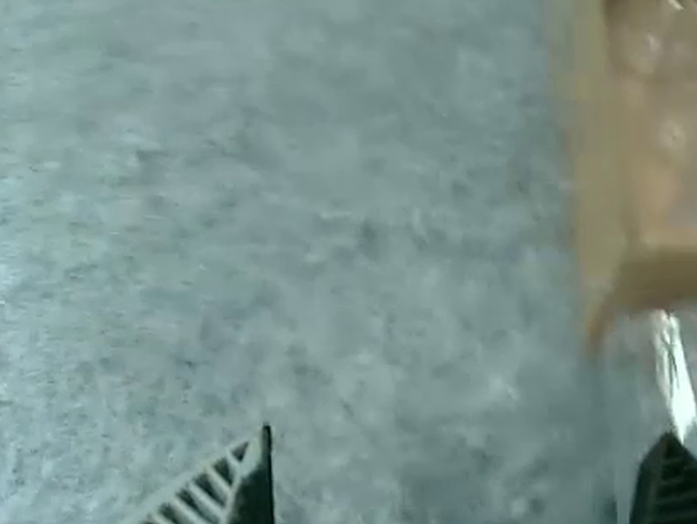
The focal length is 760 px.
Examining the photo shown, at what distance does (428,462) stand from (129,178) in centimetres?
14.4

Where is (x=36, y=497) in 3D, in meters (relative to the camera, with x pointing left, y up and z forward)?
(0.085, -0.064, 0.206)

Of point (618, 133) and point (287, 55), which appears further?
point (287, 55)

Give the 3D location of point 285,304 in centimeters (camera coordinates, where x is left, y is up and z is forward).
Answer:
(1.9, -1.3, 23.5)

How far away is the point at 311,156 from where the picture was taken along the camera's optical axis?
0.887ft

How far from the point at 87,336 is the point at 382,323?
0.090 metres

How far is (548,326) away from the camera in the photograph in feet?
0.743

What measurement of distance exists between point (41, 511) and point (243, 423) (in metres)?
0.058

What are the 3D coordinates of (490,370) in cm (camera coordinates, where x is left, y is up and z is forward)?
(-4.1, -3.1, 21.9)

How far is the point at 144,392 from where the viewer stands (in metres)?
0.221

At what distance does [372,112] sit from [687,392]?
154 mm

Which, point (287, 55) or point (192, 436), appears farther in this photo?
point (287, 55)

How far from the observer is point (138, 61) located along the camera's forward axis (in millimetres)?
305

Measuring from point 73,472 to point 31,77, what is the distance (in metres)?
0.166

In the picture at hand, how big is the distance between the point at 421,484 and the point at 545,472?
0.033 m

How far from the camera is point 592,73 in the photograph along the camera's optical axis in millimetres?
230

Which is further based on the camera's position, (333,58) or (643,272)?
(333,58)

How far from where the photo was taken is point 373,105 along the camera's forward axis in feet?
0.928

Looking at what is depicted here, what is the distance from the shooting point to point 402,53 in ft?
0.979

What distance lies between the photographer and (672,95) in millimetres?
260

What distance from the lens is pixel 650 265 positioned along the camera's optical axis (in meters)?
0.177
